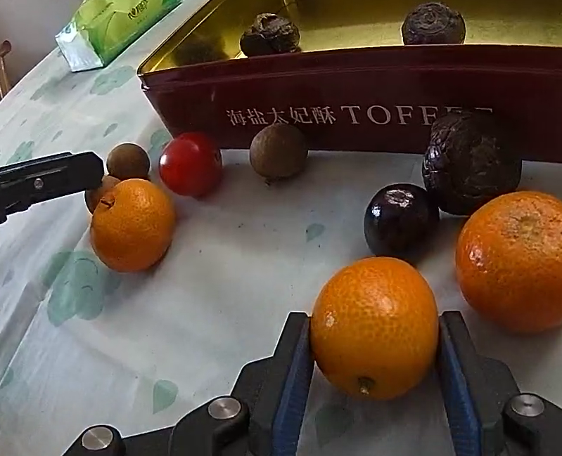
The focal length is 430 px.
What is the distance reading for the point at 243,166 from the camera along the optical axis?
211 mm

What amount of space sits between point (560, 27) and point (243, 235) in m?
0.210

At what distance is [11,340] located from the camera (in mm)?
207

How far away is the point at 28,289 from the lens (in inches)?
8.92

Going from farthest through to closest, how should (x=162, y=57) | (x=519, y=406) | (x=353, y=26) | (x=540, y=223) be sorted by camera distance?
(x=353, y=26) → (x=162, y=57) → (x=540, y=223) → (x=519, y=406)

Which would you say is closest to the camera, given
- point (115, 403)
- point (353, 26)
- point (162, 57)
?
point (115, 403)

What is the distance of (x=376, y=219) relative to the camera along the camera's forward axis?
138 mm

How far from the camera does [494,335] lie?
11.5cm

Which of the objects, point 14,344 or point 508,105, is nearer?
point 508,105

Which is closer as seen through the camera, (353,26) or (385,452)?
(385,452)

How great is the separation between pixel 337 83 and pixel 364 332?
0.330ft

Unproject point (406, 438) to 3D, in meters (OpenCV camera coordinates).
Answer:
(0.033, 0.060, 0.108)

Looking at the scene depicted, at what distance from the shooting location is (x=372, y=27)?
256mm

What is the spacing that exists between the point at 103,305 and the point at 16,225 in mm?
152

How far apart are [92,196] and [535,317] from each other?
0.689 feet

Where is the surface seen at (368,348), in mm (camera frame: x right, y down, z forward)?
(21, 29, 101)

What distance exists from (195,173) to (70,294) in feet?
0.307

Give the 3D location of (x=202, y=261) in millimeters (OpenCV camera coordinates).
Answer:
(-33, 14, 182)

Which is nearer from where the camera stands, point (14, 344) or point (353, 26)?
point (14, 344)

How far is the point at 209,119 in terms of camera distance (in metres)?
0.212

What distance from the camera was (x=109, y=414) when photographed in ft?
0.502

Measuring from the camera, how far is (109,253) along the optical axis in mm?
179
